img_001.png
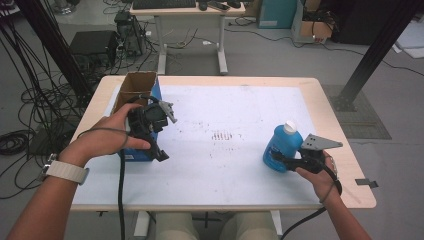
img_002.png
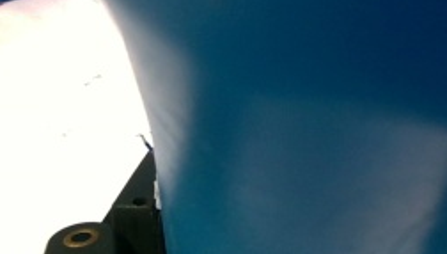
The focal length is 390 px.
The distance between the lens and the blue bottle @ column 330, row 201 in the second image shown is 0.05 metres.
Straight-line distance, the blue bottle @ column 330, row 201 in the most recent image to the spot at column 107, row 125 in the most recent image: 0.22 metres.
